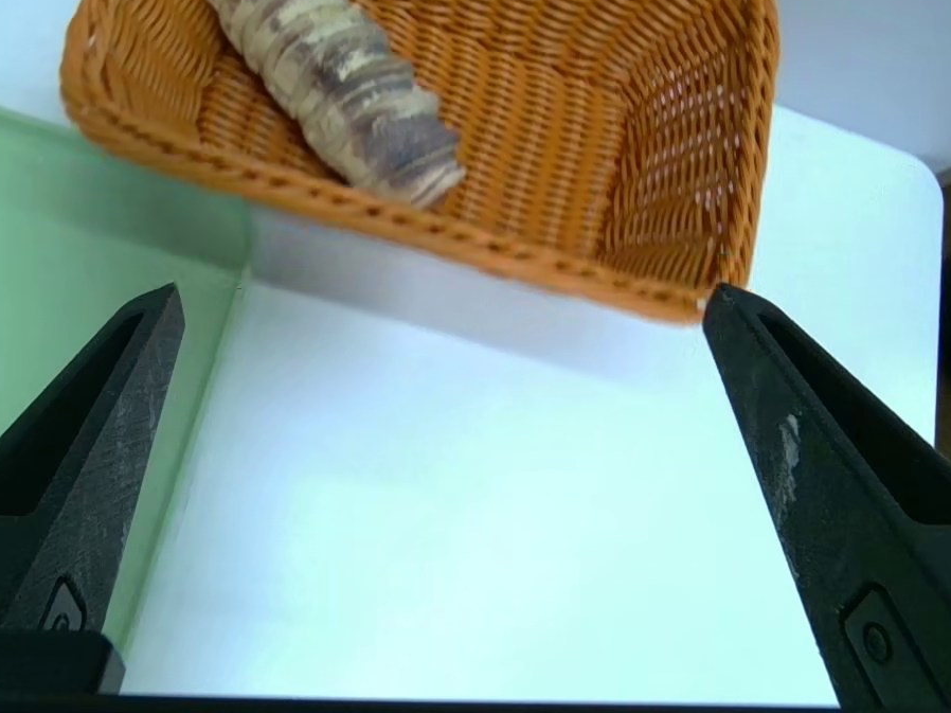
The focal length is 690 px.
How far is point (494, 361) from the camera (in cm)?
35.9
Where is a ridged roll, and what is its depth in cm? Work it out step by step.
Pixel: (345, 78)
Endpoints: (283, 112), (384, 34)
Size in the image = √((384 - 283)² + (112 - 34)²) = 128 px
True size ≈ 6.0 cm
Distance = focal length × true size / size in the image = 690 × 6.0 / 128 = 32.3 cm
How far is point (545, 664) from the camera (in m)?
0.33
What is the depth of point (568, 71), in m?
0.39
